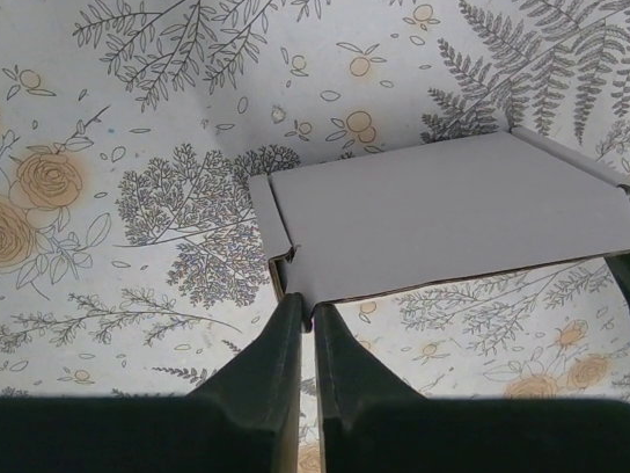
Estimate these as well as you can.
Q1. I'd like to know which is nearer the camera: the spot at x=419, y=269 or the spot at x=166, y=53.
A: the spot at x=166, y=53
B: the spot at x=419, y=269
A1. B

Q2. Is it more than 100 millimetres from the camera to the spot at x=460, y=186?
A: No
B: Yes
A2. B

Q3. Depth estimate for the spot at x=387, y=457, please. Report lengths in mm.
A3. 32 millimetres.

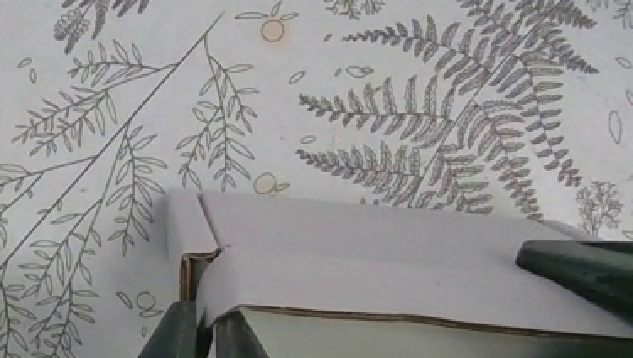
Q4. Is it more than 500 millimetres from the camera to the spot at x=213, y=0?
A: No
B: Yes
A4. A

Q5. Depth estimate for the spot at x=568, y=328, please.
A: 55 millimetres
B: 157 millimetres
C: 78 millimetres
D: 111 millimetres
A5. B

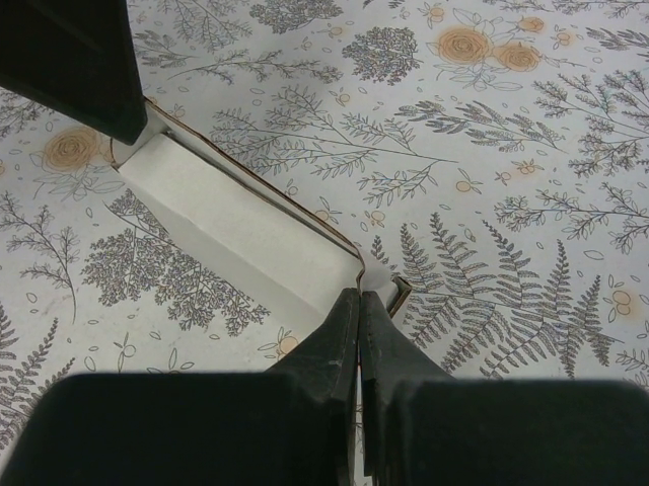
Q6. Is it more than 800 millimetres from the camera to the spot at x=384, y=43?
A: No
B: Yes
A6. A

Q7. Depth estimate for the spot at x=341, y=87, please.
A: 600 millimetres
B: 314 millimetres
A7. B

